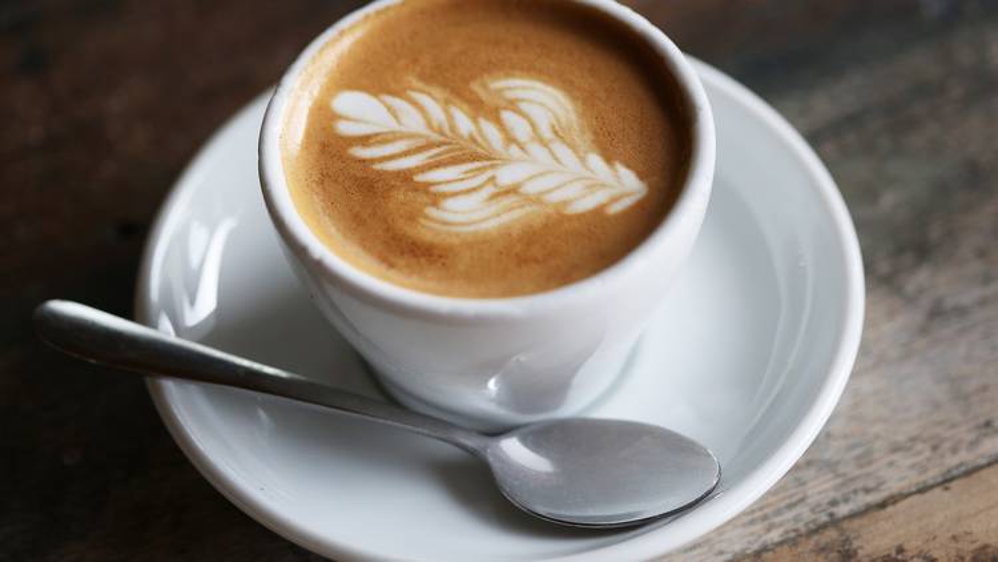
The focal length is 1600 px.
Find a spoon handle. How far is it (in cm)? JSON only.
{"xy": [214, 369], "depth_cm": 31.6}
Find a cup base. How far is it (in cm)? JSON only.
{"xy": [483, 424], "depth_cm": 33.0}
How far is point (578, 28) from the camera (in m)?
0.338
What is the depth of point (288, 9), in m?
0.437
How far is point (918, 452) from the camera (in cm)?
33.6
